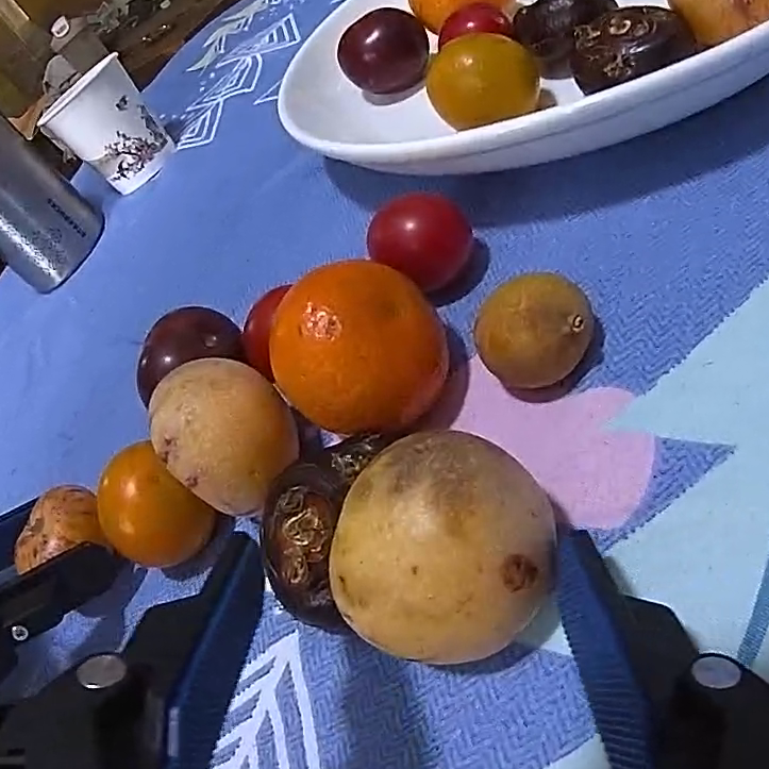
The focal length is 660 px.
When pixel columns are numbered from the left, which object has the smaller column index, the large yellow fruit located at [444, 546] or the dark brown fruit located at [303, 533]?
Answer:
the dark brown fruit
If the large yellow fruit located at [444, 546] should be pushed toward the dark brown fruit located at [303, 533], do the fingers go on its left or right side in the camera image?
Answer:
right
